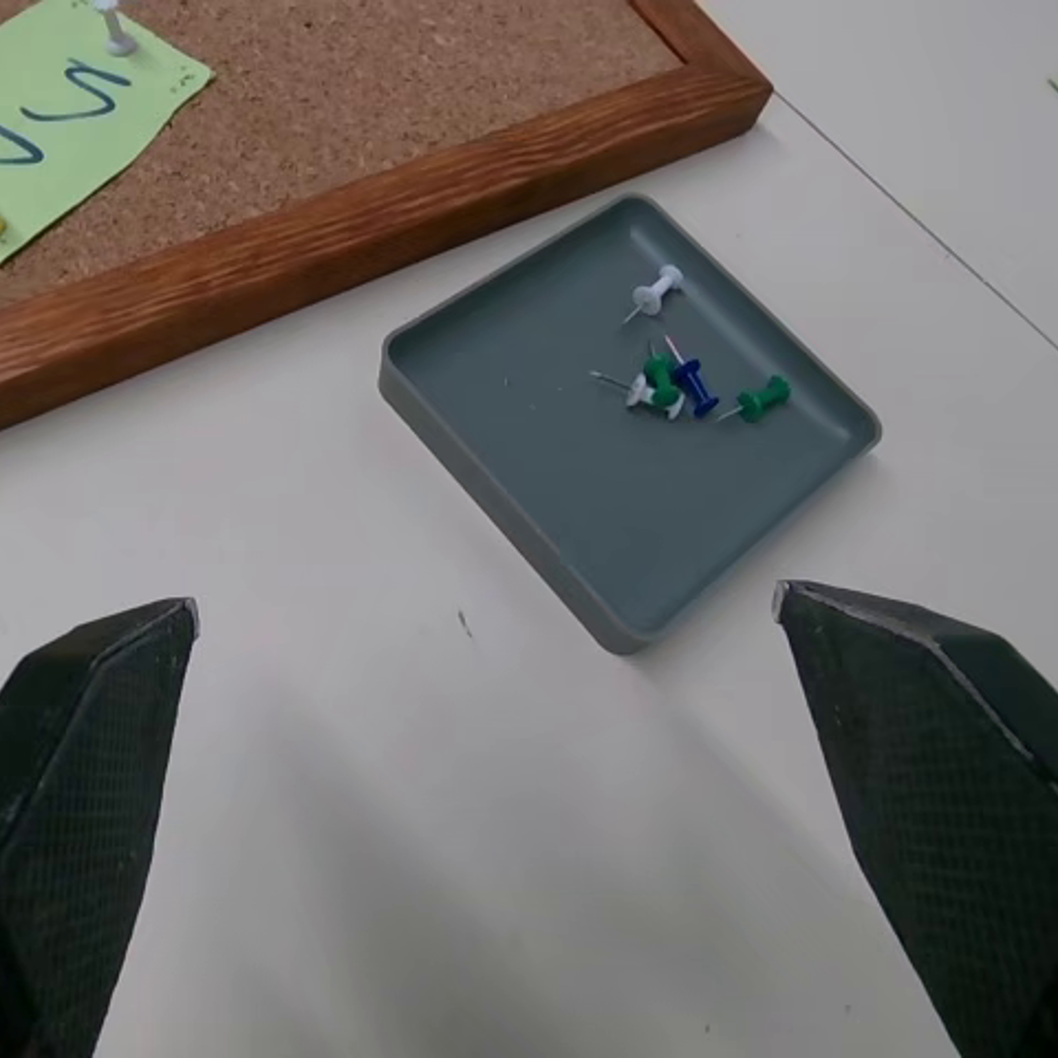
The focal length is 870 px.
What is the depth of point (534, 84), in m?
0.239
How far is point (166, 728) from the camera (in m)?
0.092
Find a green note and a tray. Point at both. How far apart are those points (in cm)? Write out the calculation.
Green note: pixel (20, 124), depth ≈ 20.6 cm
Tray: pixel (530, 477), depth ≈ 20.1 cm
Difference across the image ≈ 14.8 cm
Depth difference = 20.6 - 20.1 = 0.5 cm
Straight-line distance = √(difference across the image² + depth difference²) = √(14.8² + 0.5²) = 14.8 cm
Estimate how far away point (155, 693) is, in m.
0.089
